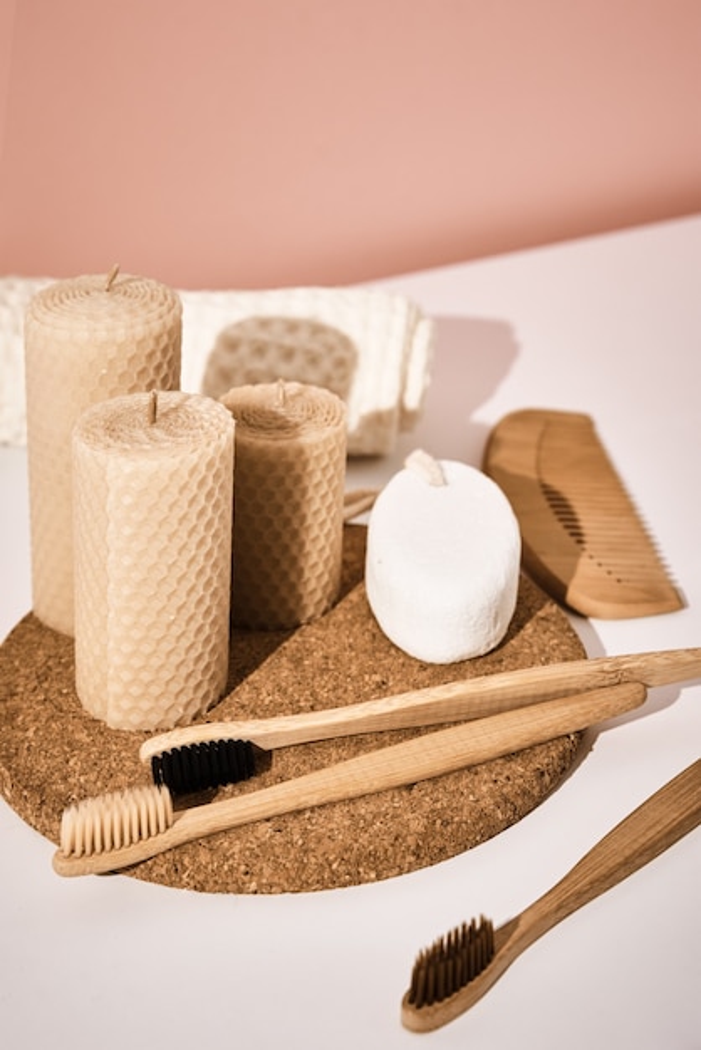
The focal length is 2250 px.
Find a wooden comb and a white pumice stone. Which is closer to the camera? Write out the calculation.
Wooden comb: pixel (577, 517), depth ≈ 85.8 cm
White pumice stone: pixel (443, 561), depth ≈ 72.9 cm
Comparison: 72.9 < 85.8
Answer: white pumice stone
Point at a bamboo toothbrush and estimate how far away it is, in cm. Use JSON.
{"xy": [351, 779], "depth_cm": 68.4}
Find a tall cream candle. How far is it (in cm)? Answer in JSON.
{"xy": [76, 378], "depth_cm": 70.2}
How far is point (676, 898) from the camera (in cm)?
68.2
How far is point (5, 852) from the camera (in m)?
0.686
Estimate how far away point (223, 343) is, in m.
0.861
